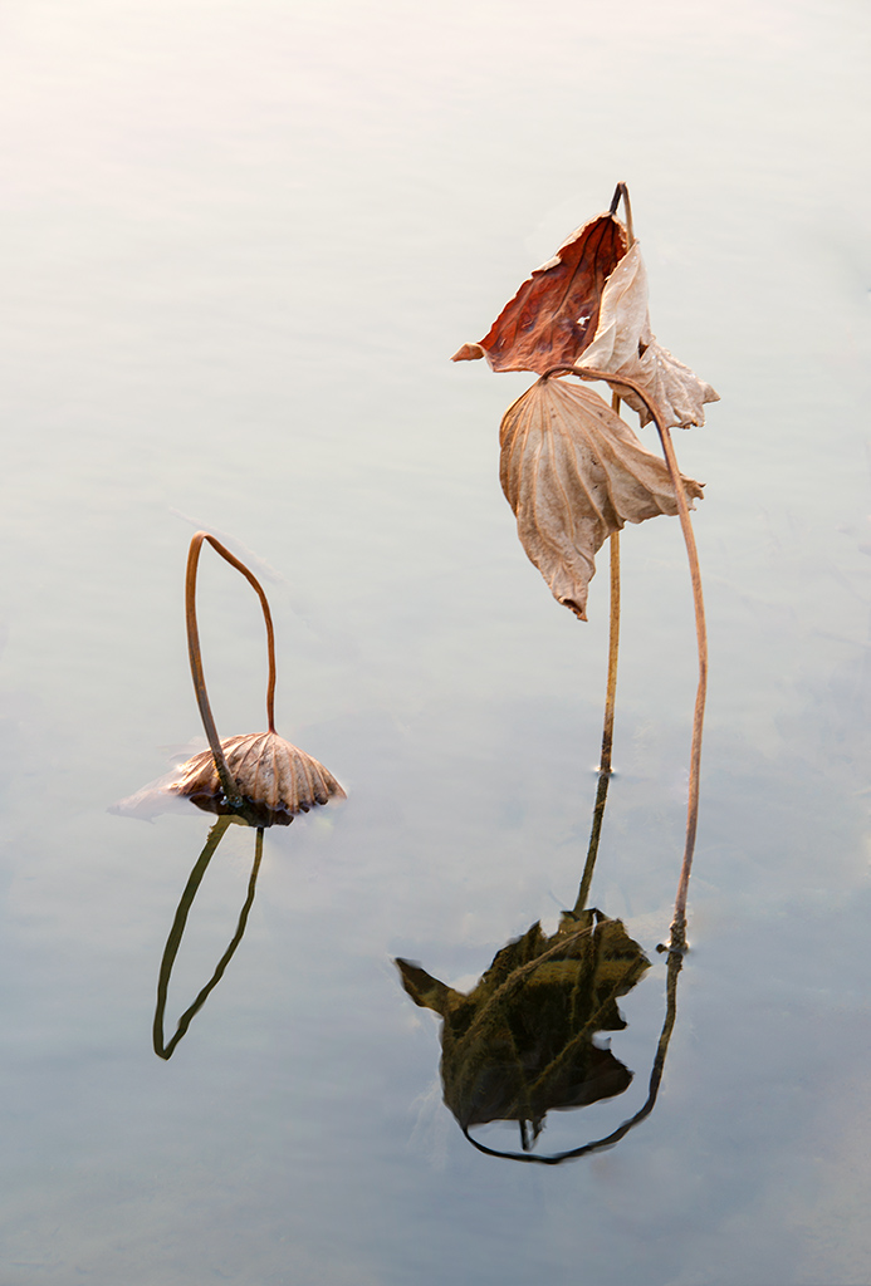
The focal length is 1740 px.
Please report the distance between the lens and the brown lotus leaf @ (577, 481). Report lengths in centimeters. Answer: ~179.9 centimeters
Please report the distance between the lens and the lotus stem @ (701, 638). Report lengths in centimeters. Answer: ~171.2 centimeters
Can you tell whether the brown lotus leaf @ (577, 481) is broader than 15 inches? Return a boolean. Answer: false
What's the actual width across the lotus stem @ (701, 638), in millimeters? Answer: ~10 millimeters
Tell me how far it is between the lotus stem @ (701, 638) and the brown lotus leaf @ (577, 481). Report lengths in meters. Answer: ~0.217 meters
